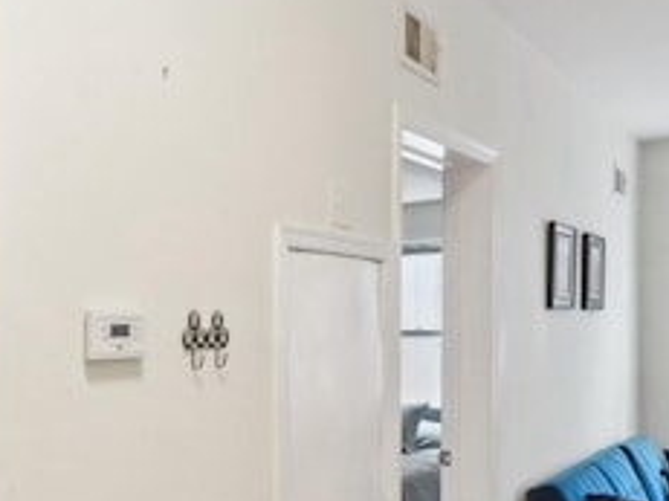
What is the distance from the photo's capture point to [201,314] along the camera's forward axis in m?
1.57

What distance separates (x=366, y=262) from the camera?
225cm

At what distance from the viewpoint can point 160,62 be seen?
151 centimetres

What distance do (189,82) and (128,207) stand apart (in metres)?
0.32

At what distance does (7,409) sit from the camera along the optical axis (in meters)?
1.13

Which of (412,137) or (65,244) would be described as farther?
(412,137)

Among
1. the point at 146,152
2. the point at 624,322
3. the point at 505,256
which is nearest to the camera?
the point at 146,152

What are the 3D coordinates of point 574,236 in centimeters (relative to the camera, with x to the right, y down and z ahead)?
(108, -4, 410)

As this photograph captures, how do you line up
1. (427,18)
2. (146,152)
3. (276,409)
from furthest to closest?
(427,18) → (276,409) → (146,152)

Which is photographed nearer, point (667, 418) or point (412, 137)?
point (412, 137)

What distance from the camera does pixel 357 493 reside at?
217 centimetres

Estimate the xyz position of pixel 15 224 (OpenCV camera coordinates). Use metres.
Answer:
(-0.50, -0.04, 1.17)

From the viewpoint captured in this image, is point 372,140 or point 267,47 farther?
point 372,140

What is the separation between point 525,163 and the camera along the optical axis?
141 inches

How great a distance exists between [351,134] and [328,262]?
0.37 meters

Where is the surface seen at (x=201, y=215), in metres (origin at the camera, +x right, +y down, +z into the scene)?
(-0.28, -0.07, 1.59)

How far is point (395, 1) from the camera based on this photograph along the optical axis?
98.8 inches

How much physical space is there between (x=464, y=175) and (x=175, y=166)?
190 cm

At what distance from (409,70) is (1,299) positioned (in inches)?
68.0

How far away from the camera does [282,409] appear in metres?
1.81

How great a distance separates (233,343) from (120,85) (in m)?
0.58

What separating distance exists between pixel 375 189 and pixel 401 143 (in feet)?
0.92

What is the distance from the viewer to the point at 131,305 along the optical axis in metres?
1.39
